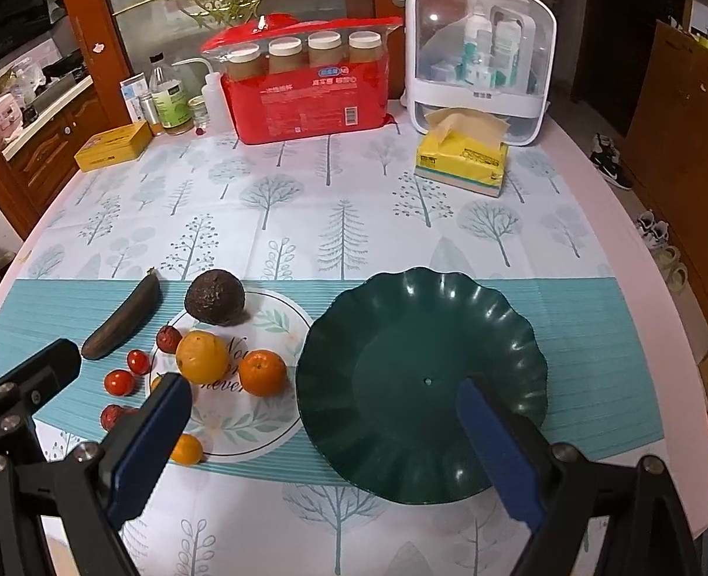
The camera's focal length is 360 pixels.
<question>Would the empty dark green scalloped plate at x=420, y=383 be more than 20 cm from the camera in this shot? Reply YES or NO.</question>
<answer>YES</answer>
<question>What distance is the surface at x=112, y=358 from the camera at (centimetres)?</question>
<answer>Depth: 35.2 cm.</answer>
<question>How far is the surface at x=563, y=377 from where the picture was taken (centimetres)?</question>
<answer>32.5 cm, roughly.</answer>
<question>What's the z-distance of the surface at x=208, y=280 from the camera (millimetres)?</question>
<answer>That's 347 mm.</answer>
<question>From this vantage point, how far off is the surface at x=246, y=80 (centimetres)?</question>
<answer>Around 48.9 cm.</answer>
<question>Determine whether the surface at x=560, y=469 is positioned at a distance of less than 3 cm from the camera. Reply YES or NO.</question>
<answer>NO</answer>
